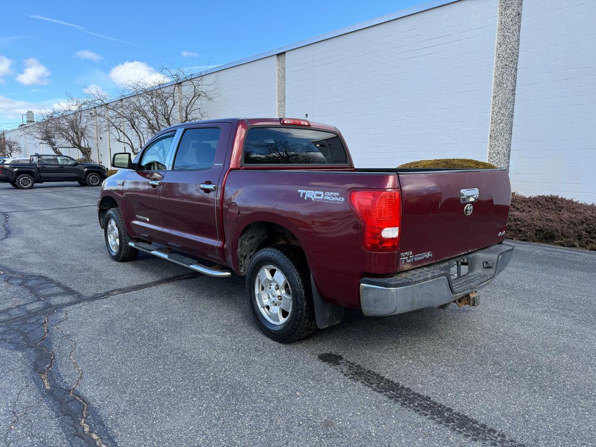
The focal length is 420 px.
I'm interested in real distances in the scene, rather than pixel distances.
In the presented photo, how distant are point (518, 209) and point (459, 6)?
6229 mm

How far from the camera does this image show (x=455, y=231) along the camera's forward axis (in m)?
3.34

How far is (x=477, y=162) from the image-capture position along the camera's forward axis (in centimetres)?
987

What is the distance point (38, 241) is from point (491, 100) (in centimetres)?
1135

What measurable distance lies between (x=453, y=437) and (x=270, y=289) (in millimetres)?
1861

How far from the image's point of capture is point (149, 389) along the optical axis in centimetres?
290

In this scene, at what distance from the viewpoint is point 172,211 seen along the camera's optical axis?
15.9 feet

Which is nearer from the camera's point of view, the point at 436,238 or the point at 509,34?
the point at 436,238

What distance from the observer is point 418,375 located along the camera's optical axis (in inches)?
122

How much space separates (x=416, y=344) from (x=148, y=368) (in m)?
2.21

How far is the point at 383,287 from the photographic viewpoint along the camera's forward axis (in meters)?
2.82

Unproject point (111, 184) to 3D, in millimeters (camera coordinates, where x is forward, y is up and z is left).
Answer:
(6258, 586, 2809)

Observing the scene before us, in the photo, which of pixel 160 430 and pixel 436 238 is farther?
pixel 436 238

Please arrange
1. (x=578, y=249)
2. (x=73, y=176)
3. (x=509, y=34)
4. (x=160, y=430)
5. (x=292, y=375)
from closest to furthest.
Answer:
(x=160, y=430)
(x=292, y=375)
(x=578, y=249)
(x=509, y=34)
(x=73, y=176)

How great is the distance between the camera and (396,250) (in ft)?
9.41

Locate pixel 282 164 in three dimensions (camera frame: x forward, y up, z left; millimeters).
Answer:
(4461, 632, 162)

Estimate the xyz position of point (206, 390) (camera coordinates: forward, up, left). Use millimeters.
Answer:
(2887, -1163, 633)

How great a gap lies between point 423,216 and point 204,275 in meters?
3.54

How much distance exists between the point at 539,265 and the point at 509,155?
5719mm

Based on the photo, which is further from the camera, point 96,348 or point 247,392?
point 96,348

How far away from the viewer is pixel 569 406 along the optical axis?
8.89 ft

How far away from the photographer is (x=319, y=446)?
2340mm

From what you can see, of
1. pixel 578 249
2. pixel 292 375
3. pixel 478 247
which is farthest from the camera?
pixel 578 249
